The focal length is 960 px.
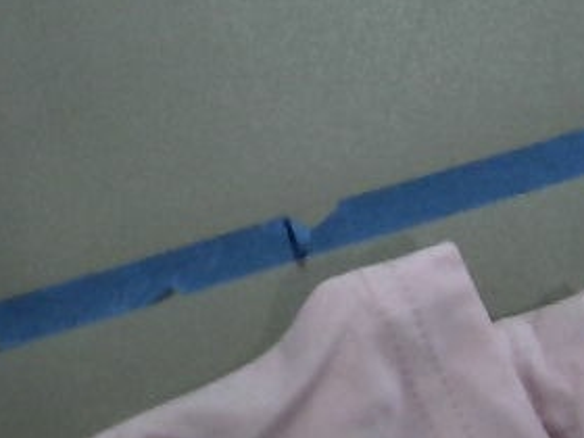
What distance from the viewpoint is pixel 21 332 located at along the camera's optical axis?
0.652 ft

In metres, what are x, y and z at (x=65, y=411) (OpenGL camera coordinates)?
(-0.044, -0.038, -0.195)

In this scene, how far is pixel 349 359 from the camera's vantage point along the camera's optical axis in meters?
0.193

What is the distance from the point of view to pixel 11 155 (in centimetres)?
20.8

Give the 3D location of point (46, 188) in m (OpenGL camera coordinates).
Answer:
(-0.052, 0.007, -0.207)

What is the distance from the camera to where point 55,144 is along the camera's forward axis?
20.9 centimetres

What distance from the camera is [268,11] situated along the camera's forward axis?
8.53 inches

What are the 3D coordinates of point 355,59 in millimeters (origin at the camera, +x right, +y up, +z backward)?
(14, 36, -213)

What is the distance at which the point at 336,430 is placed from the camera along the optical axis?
0.190m

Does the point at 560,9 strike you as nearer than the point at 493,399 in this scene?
No

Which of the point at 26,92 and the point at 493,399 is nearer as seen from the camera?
the point at 493,399

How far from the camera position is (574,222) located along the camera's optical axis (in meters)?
0.204

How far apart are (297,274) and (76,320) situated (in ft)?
0.150

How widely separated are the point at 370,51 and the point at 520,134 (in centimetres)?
3.8

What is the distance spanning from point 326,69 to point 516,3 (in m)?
0.047

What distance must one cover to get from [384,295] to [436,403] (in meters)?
0.023

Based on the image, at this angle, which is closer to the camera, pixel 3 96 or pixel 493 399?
pixel 493 399

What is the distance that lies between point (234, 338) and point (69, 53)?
74 millimetres

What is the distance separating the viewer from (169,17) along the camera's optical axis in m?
0.217

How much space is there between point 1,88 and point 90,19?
0.082 feet

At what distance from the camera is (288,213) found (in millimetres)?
204
